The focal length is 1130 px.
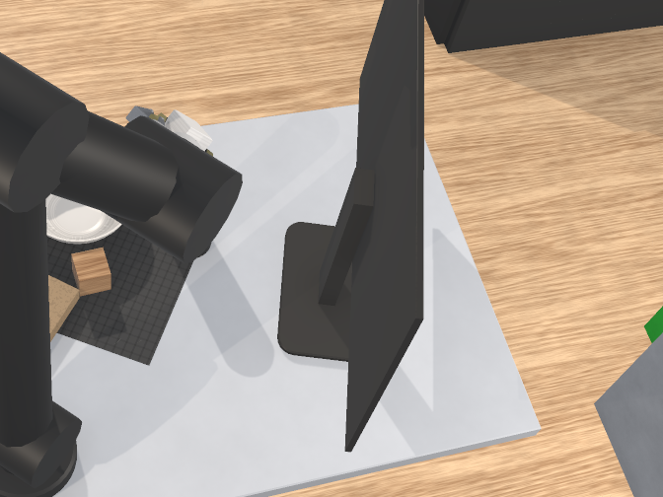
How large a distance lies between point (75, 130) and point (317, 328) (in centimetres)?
78.6

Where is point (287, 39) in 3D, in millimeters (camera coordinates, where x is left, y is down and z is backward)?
(105, -496, -2689)

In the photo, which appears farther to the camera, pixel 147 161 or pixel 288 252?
pixel 288 252

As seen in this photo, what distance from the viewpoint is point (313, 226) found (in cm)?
170.3

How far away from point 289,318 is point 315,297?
2.06 inches

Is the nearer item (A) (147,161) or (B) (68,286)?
(A) (147,161)

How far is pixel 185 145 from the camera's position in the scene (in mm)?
1043

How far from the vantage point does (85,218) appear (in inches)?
64.82

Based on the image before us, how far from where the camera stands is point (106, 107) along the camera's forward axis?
2497 millimetres

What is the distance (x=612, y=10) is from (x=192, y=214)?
204.1 centimetres

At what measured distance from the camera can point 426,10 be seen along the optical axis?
278.0 centimetres

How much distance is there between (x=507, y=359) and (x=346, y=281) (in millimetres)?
260

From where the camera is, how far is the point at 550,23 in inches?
108.90

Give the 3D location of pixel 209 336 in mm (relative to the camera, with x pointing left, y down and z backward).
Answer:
(172, 125, -1591)

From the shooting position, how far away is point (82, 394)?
4.965 feet

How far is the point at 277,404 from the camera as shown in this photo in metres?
1.557

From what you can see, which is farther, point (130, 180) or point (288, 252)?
point (288, 252)
